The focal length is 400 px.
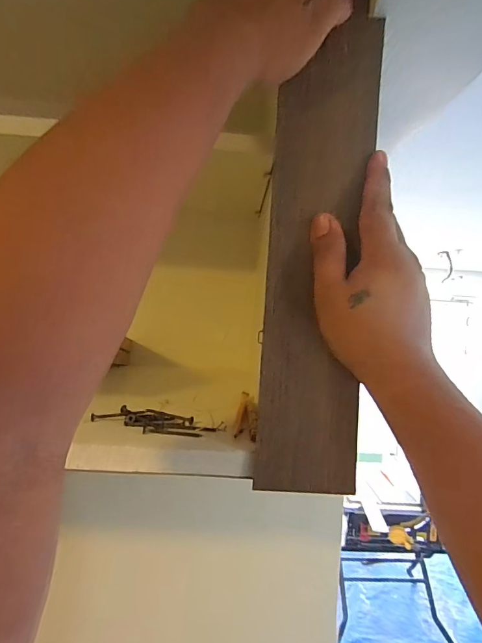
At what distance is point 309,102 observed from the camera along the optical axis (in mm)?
287

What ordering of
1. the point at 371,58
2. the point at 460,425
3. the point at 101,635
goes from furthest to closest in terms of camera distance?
the point at 101,635 → the point at 371,58 → the point at 460,425

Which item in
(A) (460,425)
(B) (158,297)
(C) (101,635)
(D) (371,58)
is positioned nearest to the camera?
(A) (460,425)

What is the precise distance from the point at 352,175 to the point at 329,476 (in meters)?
0.223

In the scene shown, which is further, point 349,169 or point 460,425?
point 349,169

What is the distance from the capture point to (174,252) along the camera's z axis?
25.56 inches

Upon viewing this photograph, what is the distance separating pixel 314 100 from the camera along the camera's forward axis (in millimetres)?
288

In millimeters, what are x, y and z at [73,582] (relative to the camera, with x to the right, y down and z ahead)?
(-312, 486, 777)

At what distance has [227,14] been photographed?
23.0cm

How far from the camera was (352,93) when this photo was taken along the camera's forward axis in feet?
0.948

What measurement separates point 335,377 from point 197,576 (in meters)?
0.751

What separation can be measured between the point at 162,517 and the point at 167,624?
0.622ft

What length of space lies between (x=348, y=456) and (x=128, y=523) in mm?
697

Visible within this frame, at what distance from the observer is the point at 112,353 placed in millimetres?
188

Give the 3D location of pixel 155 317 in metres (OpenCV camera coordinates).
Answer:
(-0.138, -0.008, 0.647)

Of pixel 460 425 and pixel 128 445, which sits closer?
pixel 460 425

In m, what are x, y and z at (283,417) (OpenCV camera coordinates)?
(0.032, 0.071, 0.298)

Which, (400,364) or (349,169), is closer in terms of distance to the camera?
(400,364)

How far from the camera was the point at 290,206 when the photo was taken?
11.50 inches

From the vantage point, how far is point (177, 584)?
2.756 feet

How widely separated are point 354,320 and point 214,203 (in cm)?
44.1

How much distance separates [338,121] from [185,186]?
0.148m

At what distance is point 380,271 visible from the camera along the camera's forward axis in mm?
257
